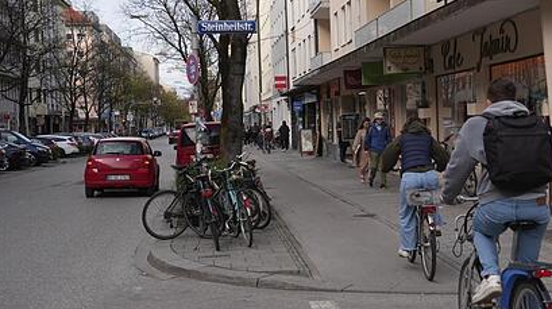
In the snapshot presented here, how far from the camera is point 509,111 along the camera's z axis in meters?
4.81

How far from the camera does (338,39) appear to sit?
111ft

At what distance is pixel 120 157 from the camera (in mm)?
20164

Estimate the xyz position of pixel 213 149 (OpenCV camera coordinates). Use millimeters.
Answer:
(-1740, -149, 23741)

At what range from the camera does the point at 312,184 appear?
21826 mm

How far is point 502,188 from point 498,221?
0.24 meters

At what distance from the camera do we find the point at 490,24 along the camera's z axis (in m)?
15.8

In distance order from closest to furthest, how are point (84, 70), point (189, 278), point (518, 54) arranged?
point (189, 278), point (518, 54), point (84, 70)

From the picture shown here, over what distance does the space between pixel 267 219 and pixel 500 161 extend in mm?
8378

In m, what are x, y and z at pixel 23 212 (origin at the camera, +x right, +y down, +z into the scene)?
(-5.00, 1.15, 16.88)

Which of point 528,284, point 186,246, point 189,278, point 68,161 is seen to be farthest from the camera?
point 68,161

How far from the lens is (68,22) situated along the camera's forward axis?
2622 inches

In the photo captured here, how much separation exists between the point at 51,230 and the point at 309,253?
5343 mm

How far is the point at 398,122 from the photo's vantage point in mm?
24517

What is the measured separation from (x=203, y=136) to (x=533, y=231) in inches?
483

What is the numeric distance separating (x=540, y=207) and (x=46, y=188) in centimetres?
2064

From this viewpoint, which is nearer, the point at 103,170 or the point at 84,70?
the point at 103,170

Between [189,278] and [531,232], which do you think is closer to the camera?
[531,232]

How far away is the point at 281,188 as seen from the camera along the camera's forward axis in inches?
824

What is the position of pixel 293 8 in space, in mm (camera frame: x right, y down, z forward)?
(1132, -9282, 53784)

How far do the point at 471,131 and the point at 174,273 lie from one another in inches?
203

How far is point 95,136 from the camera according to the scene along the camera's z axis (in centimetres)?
5805
